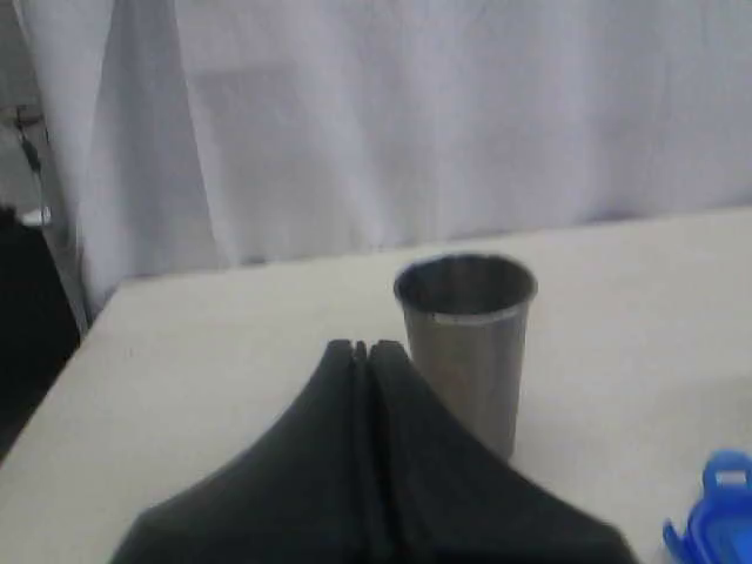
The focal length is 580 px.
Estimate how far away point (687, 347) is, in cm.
47.9
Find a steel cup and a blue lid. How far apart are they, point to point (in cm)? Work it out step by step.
Steel cup: at (470, 335), depth ≈ 33.5 cm
Blue lid: at (713, 518), depth ≈ 32.7 cm
Gap across the image ≈ 16.8 cm
Depth gap = 33.5 − 32.7 = 0.8 cm
Total distance = √(gap across the image² + depth gap²) = √(16.8² + 0.8²) = 16.8 cm
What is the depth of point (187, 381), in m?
0.51
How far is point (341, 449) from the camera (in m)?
0.07
